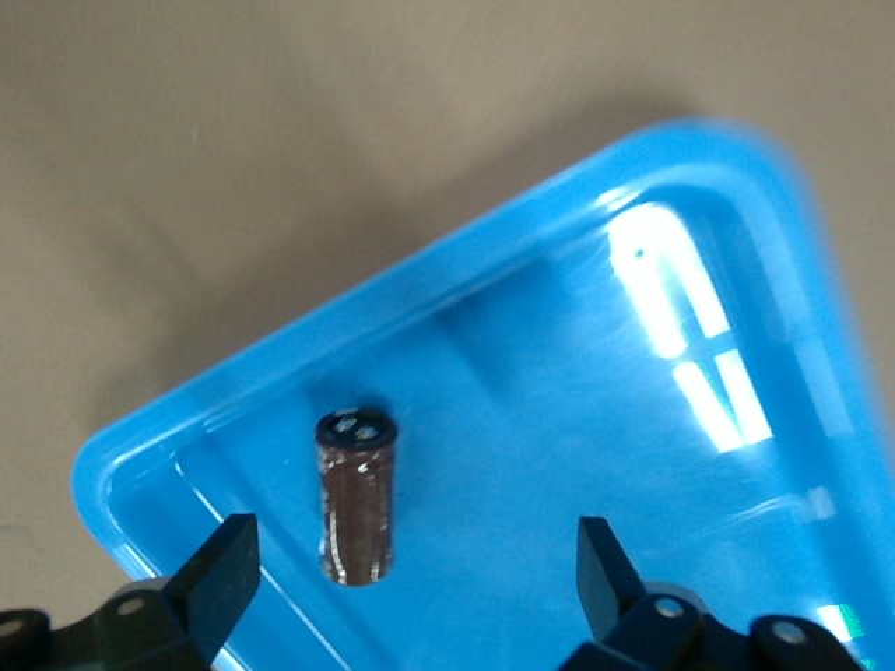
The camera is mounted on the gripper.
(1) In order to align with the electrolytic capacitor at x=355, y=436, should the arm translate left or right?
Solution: From what I can see, left.
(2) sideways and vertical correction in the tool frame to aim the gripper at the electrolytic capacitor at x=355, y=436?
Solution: Go 23 mm left and 27 mm up.
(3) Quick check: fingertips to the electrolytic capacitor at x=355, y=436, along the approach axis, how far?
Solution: 25 mm forward.
